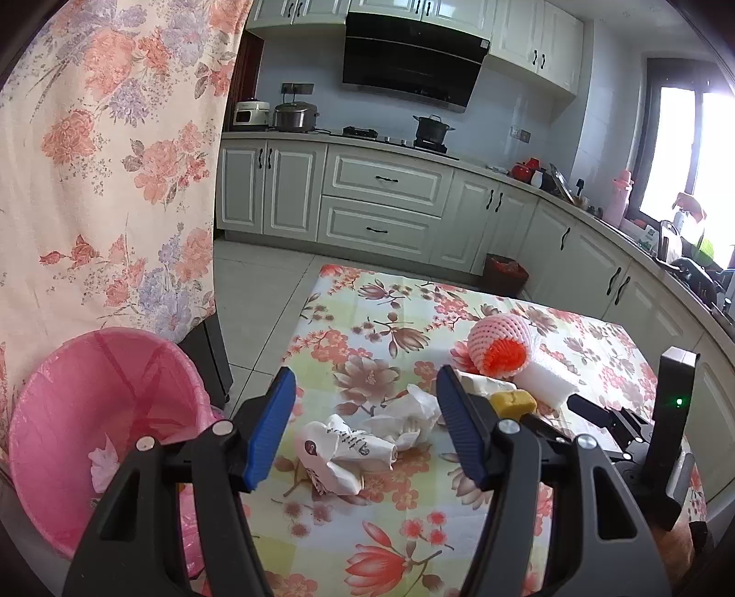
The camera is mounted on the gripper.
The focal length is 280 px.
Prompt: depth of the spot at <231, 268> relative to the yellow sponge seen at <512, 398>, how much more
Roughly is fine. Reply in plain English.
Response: The offset in depth of the spot at <231, 268> relative to the yellow sponge seen at <512, 398> is 136 centimeters.

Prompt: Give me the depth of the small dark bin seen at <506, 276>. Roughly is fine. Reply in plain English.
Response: As far as I can tell, the small dark bin seen at <506, 276> is 152 centimeters from the camera.

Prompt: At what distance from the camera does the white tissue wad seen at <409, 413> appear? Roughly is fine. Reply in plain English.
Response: The scene depth at the white tissue wad seen at <409, 413> is 24 centimeters.

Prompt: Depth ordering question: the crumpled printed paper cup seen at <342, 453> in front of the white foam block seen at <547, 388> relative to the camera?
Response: Yes.

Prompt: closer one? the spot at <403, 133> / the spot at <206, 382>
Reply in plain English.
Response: Of the two, the spot at <403, 133> and the spot at <206, 382>, the one nearest the camera is the spot at <206, 382>.

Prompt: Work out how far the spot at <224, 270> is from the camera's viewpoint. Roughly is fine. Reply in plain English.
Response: The camera's distance to the spot at <224, 270> comes out to 156 centimeters.

